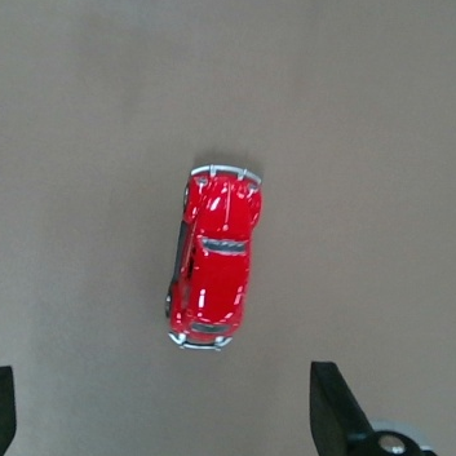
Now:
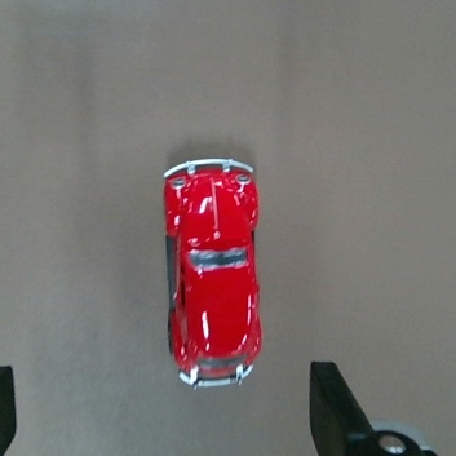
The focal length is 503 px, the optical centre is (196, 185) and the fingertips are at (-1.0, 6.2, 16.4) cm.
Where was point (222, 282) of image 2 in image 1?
[222, 266]
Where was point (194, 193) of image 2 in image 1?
[213, 192]
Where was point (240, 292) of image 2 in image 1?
[234, 276]
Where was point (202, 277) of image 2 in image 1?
[207, 259]
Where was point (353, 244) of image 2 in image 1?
[330, 251]
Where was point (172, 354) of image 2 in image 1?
[168, 317]
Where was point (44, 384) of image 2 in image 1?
[57, 324]
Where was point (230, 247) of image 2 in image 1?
[234, 239]
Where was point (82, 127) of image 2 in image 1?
[127, 122]
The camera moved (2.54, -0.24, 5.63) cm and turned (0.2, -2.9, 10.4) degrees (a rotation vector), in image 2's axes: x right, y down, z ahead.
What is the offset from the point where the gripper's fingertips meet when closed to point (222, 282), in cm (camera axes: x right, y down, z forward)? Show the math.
In image 1: (222, 266)
Lens distortion: small
Corrected for the turn = (222, 266) rotated by (-0.2, 2.9, -10.4) degrees = (262, 260)
Shift in x = 262 - 222 = 40 px
Pixels from centre = 262 - 196 = 66 px
Depth = (focal length * move right - pixels from centre * move ahead) / shift = (503 * 2.54 - 66 * 5.63) / 40 = (1277.62 - 371.58) / 40 = 906.04 / 40 = 22.7 cm
Right of the camera = (x - centre x) * depth / focal length = (222 - 196) * 22.7 / 503 = 1.2 cm
Down from the camera = (y - centre y) * depth / focal length = (282 - 185) * 22.7 / 503 = 4.4 cm
Offset = (right, down, depth) - fingertips = (1.2, 4.4, 22.7) - (-1.0, 6.2, 16.4) = (2.2, -1.8, 6.3) cm
Between the fingers? no
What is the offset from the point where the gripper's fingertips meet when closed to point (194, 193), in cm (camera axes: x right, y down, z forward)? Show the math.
In image 1: (213, 192)
Lens distortion: small
Corrected for the turn = (213, 192) rotated by (-0.2, 2.9, -10.4) degrees = (240, 188)
Shift in x = 240 - 194 = 46 px
Pixels from centre = 240 - 196 = 44 px
Depth = (focal length * move right - pixels from centre * move ahead) / shift = (503 * 2.54 - 44 * 5.63) / 46 = (1277.62 - 247.72) / 46 = 1029.9 / 46 = 22.4 cm
Right of the camera = (x - centre x) * depth / focal length = (194 - 196) * 22.4 / 503 = -0.1 cm
Down from the camera = (y - centre y) * depth / focal length = (193 - 185) * 22.4 / 503 = 0.4 cm
Offset = (right, down, depth) - fingertips = (-0.1, 0.4, 22.4) - (-1.0, 6.2, 16.4) = (0.9, -5.8, 6.0) cm
Between the fingers? no
